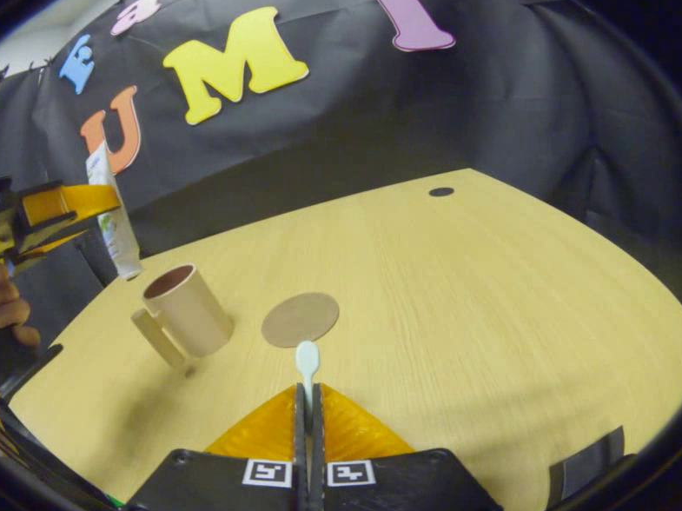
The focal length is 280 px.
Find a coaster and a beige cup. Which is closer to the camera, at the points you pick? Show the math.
Coaster: pixel (301, 318), depth: about 30.8 cm
Beige cup: pixel (182, 309), depth: about 26.4 cm
Compare the depths: 26.4 < 30.8
Answer: beige cup
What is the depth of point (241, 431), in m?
0.094
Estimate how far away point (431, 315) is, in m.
0.247
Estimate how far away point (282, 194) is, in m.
0.700
